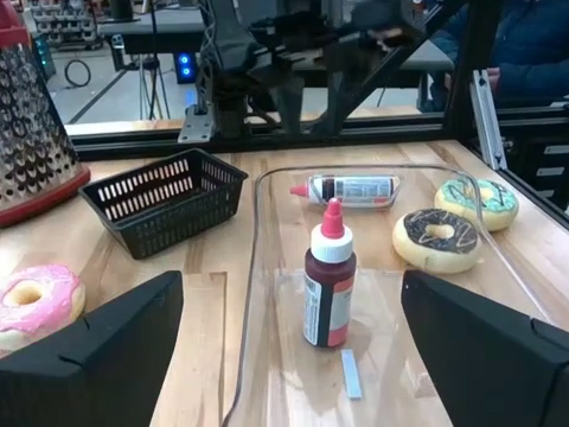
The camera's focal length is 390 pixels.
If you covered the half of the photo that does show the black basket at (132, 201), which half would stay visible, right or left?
right
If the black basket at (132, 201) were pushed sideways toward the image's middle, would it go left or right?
right
